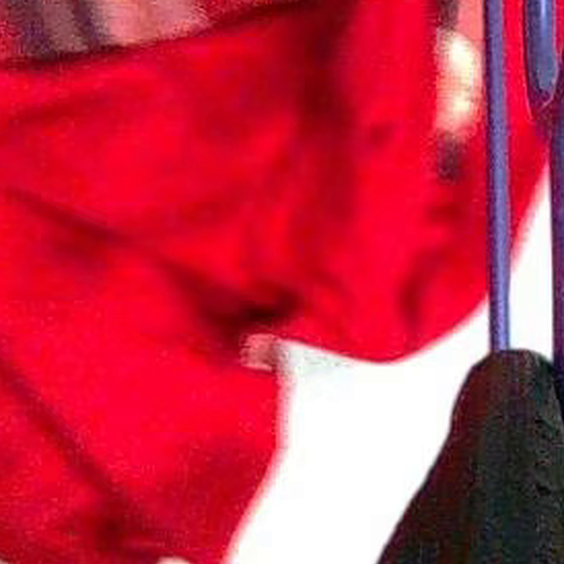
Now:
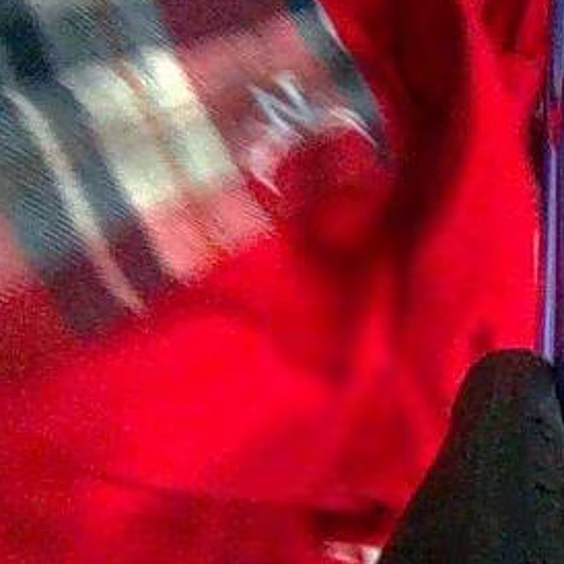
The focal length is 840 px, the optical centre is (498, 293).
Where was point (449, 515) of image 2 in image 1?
on the gripper
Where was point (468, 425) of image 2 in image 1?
on the gripper
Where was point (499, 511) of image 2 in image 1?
on the gripper
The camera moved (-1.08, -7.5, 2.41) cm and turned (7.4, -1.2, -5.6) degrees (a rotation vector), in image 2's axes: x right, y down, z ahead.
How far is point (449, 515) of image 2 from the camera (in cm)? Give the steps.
Match in image 1: it moves with the camera, so can't triangulate
Depth ≈ 6.6 cm
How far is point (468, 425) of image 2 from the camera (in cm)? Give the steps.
Match in image 1: it moves with the camera, so can't triangulate
Depth ≈ 7.7 cm
